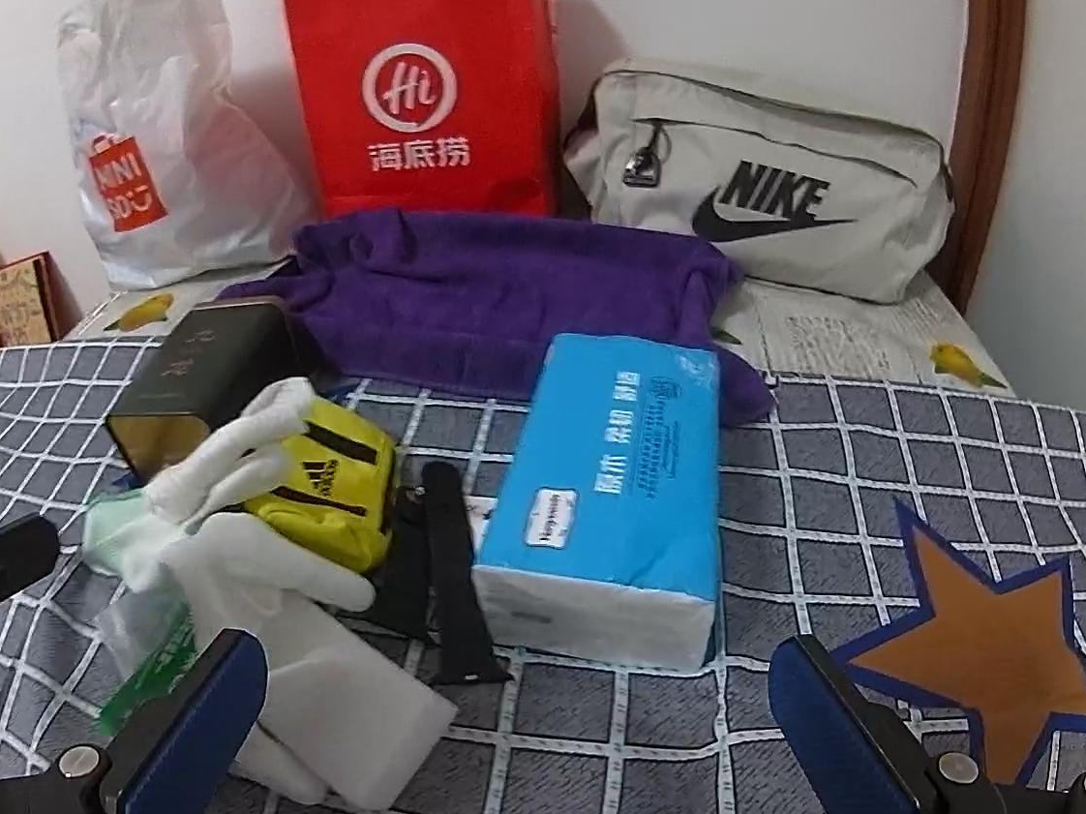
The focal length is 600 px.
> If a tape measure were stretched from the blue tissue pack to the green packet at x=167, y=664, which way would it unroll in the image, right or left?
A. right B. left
B
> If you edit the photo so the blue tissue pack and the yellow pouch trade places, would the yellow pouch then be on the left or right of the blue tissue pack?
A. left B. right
B
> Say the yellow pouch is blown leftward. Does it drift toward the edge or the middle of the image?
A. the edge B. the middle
A
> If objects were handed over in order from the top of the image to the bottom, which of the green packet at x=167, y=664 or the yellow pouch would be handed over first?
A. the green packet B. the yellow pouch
B
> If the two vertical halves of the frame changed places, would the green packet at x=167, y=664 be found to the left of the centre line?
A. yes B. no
B
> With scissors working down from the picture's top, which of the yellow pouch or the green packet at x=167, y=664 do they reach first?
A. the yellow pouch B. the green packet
A
